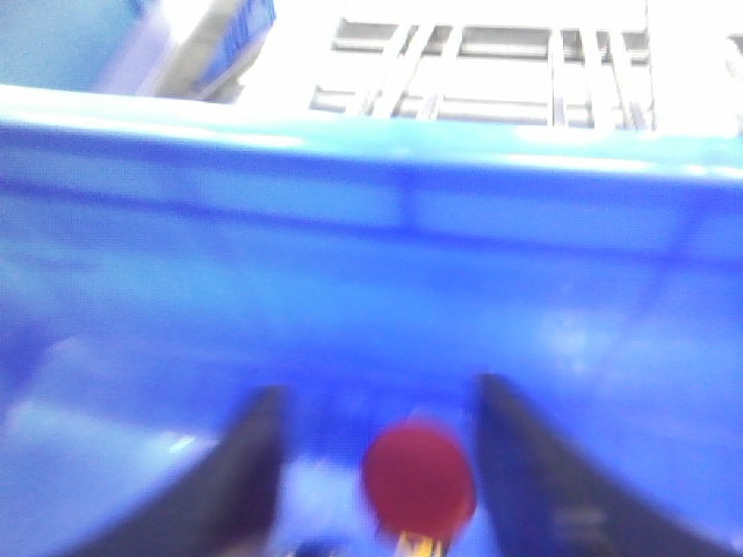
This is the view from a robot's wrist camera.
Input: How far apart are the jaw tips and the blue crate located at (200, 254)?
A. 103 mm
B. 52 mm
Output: A
